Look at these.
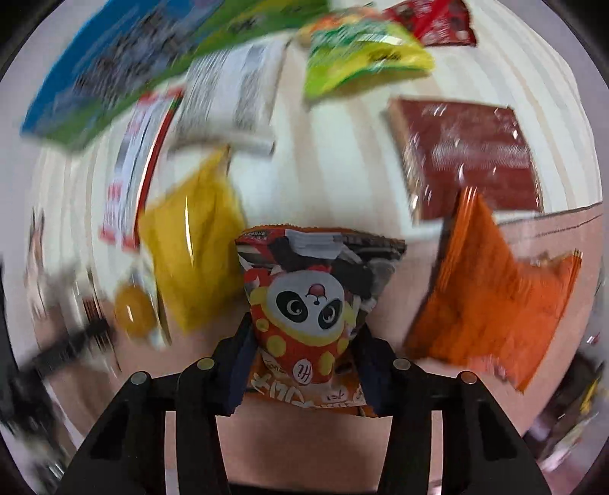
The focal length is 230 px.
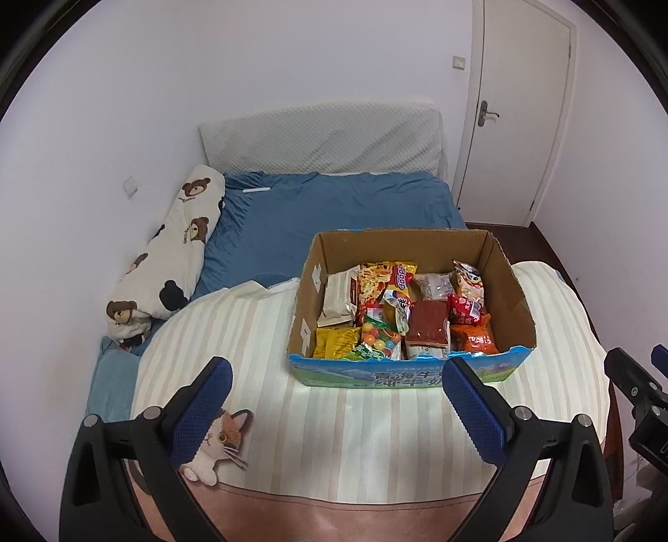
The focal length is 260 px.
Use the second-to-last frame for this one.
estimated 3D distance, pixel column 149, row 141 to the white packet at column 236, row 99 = 81 mm
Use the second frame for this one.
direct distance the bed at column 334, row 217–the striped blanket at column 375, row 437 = 1124 mm
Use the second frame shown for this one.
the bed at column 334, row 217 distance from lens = 1278 mm
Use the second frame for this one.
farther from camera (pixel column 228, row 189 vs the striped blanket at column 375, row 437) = pixel column 228, row 189
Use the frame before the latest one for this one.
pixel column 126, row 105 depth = 135 mm
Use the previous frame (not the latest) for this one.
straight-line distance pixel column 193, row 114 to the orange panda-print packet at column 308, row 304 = 144 mm
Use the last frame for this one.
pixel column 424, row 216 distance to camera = 1252 mm
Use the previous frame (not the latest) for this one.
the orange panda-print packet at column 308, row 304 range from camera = 83 mm
